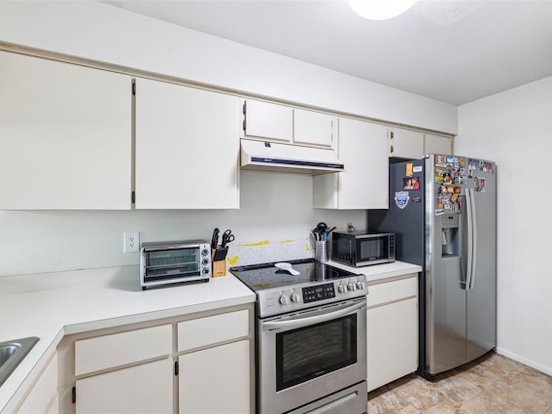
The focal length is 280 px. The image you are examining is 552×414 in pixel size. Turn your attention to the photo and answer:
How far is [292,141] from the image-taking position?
202 cm

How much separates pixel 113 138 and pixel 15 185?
1.59ft

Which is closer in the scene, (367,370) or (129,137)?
(129,137)

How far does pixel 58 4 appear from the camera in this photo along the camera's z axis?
1441mm

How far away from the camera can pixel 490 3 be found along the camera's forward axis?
139 cm

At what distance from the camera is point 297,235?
2.39 meters

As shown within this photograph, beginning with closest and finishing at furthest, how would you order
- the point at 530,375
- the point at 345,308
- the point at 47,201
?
the point at 47,201
the point at 345,308
the point at 530,375

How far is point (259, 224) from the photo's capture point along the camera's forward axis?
7.33 feet

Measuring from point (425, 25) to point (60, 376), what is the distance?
2.55 metres

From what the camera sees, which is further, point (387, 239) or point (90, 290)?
point (387, 239)

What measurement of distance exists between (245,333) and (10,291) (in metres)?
1.30

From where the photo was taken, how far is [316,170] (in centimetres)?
213

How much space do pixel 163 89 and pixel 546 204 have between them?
3.01m

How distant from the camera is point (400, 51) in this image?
187cm

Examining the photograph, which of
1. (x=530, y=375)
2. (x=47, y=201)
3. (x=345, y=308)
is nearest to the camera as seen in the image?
(x=47, y=201)

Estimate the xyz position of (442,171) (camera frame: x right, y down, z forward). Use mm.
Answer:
(1321, -280, 2113)

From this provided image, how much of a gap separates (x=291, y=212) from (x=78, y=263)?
4.92 feet

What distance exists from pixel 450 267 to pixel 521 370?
3.61ft

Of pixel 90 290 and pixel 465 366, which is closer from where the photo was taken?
pixel 90 290

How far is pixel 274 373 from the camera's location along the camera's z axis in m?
1.54

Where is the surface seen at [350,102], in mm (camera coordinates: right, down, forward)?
(614, -855, 2227)

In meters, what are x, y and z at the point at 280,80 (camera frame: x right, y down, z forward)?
(0.04, -0.90, 1.96)

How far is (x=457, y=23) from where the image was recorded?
1565 millimetres
